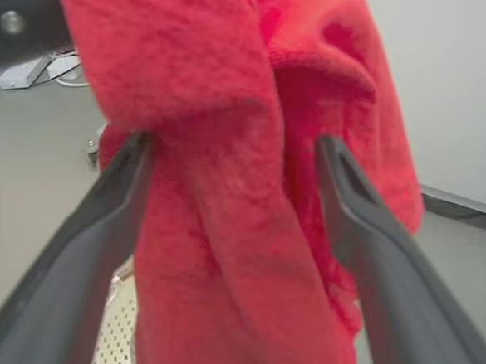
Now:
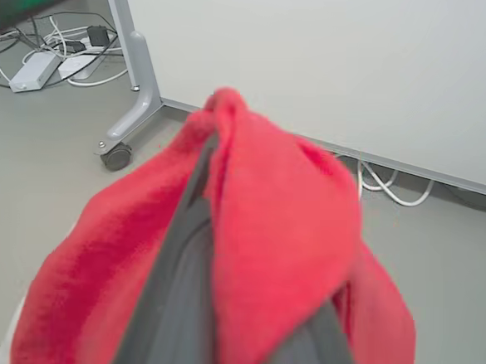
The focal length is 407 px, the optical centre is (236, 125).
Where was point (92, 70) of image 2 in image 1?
[81, 72]
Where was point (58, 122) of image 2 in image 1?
[47, 120]
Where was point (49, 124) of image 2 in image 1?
[38, 122]
